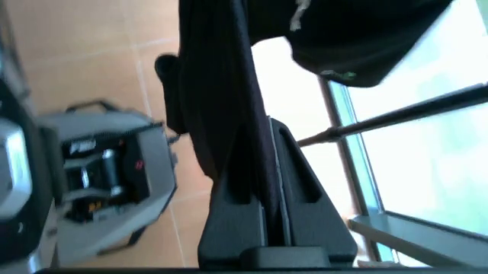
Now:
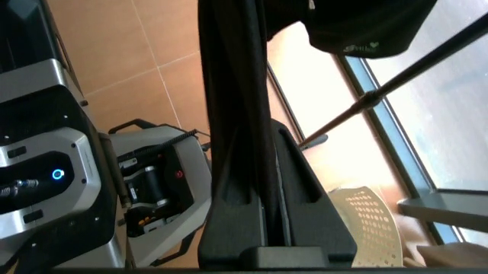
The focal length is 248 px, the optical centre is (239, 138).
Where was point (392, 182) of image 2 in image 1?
[348, 199]
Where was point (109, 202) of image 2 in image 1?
[40, 208]
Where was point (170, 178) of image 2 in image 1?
[129, 167]
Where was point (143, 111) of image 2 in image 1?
[111, 91]
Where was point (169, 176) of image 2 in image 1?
[128, 165]
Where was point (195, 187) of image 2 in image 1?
[154, 181]
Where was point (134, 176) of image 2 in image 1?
[89, 161]
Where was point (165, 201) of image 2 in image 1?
[120, 190]
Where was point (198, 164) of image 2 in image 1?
[160, 156]
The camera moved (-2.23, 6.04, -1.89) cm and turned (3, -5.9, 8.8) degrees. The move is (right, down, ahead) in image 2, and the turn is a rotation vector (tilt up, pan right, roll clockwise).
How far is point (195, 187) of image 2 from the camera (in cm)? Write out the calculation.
Match in image 1: (154, 181)
Lens distortion: small
Without the rotation = (154, 181) rotated by (-3, 5.9, -8.8) degrees = (189, 203)
Shift in y = 203 - 187 = 16 px
Pixels from centre = 203 - 138 = 65 px
Depth = (focal length * move down - pixels from centre * move ahead) / shift = (248 * 6.04 - 65 * (-1.89)) / 16 = (1497.92 - (-122.85)) / 16 = 1620.77 / 16 = 101.3 cm
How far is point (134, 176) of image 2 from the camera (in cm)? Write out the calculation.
Match in image 1: (89, 161)
Lens distortion: small
Without the rotation = (89, 161) rotated by (-3, 5.9, -8.8) degrees = (127, 192)
Shift in y = 192 - 176 = 16 px
Pixels from centre = 192 - 138 = 54 px
Depth = (focal length * move down - pixels from centre * move ahead) / shift = (248 * 6.04 - 54 * (-1.89)) / 16 = (1497.92 - (-102.06)) / 16 = 1599.98 / 16 = 100.0 cm
